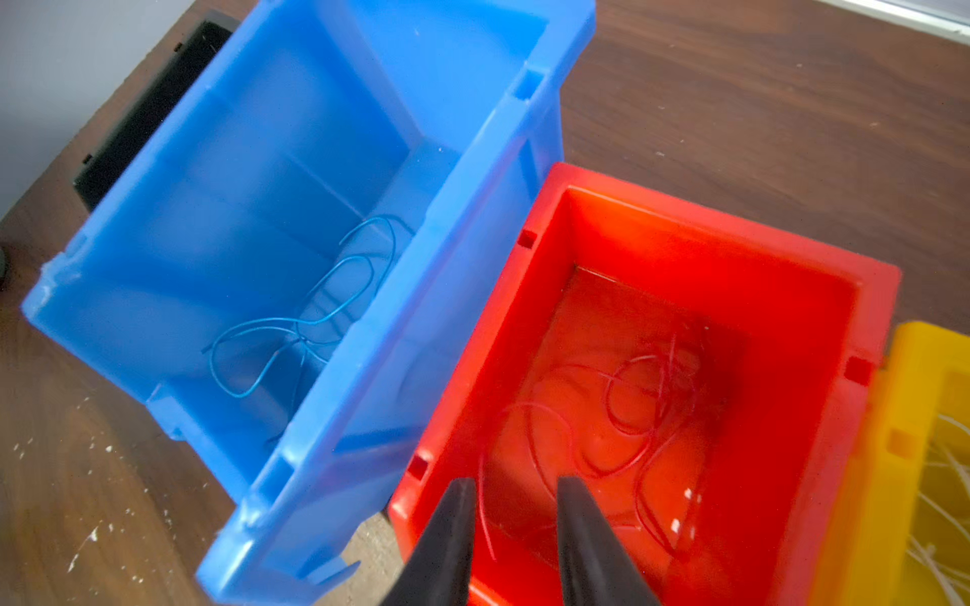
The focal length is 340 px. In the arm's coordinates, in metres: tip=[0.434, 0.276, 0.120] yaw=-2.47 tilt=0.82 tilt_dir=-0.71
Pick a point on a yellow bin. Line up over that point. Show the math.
Yellow bin: at (901, 506)
Going straight down, the gripper lands at: (534, 467)
Error right in the image ≈ 0.107 m
Error up in the image ≈ 0.000 m
Image right, in the arm's axes = (cos(yaw), sin(yaw)) = (cos(-2.47), sin(-2.47)) = (-0.783, -0.622)
Image up, in the arm's axes = (-sin(yaw), cos(yaw)) = (0.622, -0.783)
Move = error right × image right + error up × image up = 0.107 × (-0.783, -0.622) + 0.000 × (0.622, -0.783) = (-0.084, -0.067) m
Target = tip + move = (0.434, 0.276) + (-0.084, -0.067) = (0.350, 0.209) m
Distance to move = √((-0.084)² + (-0.067)²) = 0.107 m
Already lined up (within 0.02 m)? 0.107 ≥ 0.02, so no
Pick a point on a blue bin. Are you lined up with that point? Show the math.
Blue bin: at (358, 110)
Going straight down, the gripper lands at: (534, 467)
Error right in the image ≈ -0.100 m
Error up in the image ≈ 0.193 m
Image right, in the arm's axes = (cos(yaw), sin(yaw)) = (cos(-2.47), sin(-2.47)) = (-0.783, -0.622)
Image up, in the arm's axes = (-sin(yaw), cos(yaw)) = (0.622, -0.783)
Move = error right × image right + error up × image up = -0.100 × (-0.783, -0.622) + 0.193 × (0.622, -0.783) = (0.198, -0.089) m
Target = tip + move = (0.434, 0.276) + (0.198, -0.089) = (0.632, 0.187) m
Distance to move = √(0.198² + (-0.089)²) = 0.217 m
Lined up (within 0.02 m)? 0.217 ≥ 0.02, so no
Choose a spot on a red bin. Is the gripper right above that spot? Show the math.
Red bin: at (672, 356)
Going straight down, the gripper lands at: (534, 467)
Error right in the image ≈ 0.075 m
Error up in the image ≈ 0.053 m
Image right, in the arm's axes = (cos(yaw), sin(yaw)) = (cos(-2.47), sin(-2.47)) = (-0.783, -0.622)
Image up, in the arm's axes = (-sin(yaw), cos(yaw)) = (0.622, -0.783)
Move = error right × image right + error up × image up = 0.075 × (-0.783, -0.622) + 0.053 × (0.622, -0.783) = (-0.026, -0.088) m
Target = tip + move = (0.434, 0.276) + (-0.026, -0.088) = (0.408, 0.188) m
Distance to move = √((-0.026)² + (-0.088)²) = 0.092 m
Lined up (within 0.02 m)? 0.092 ≥ 0.02, so no
